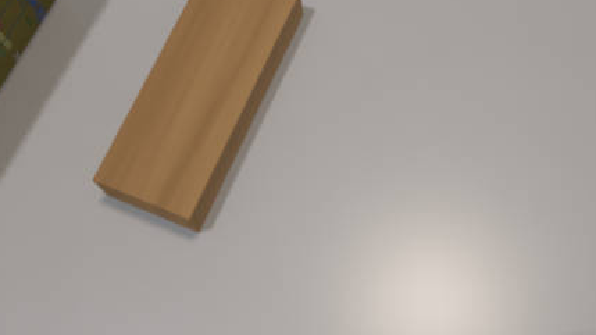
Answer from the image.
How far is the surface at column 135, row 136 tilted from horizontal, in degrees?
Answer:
0
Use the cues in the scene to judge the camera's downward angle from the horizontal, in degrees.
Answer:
70
